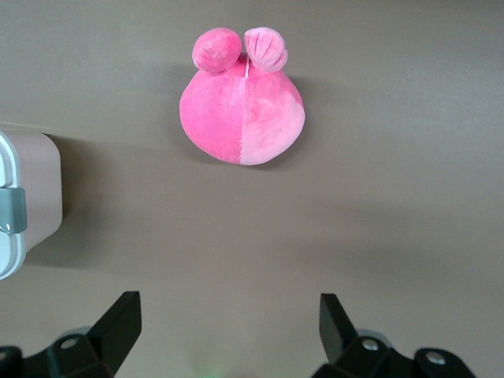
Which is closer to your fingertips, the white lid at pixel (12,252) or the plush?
Nearer: the plush
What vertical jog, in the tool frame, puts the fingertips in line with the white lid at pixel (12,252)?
2.4 inches down
